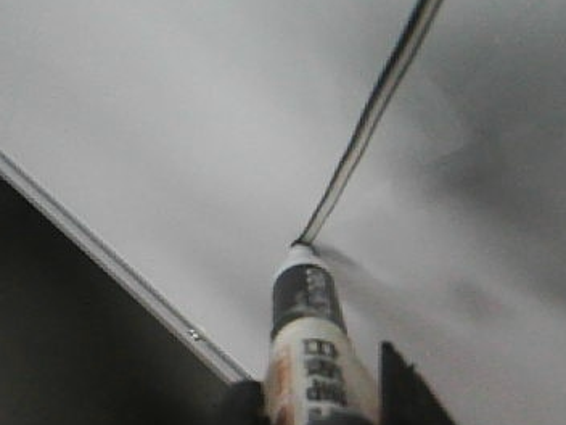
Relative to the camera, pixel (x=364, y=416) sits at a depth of 97 mm.
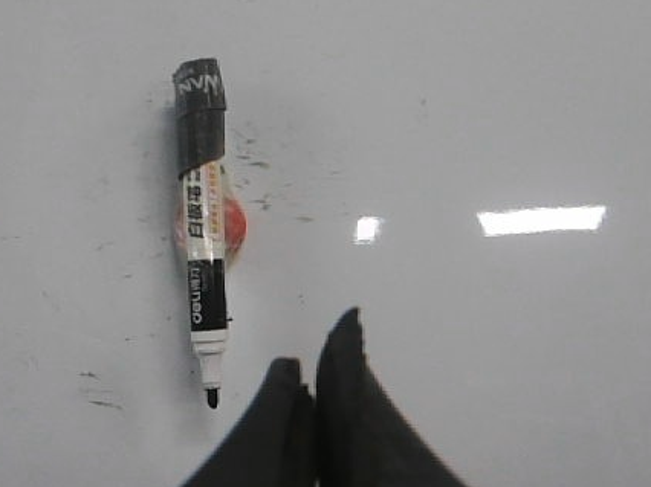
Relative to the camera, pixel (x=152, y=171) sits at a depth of 321 mm.
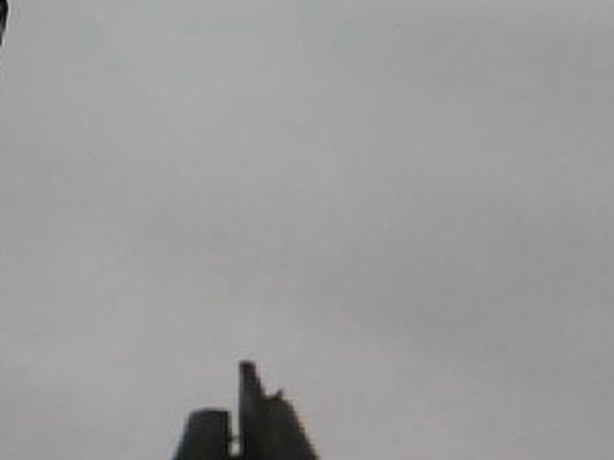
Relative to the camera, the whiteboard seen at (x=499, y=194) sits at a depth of 348 mm.
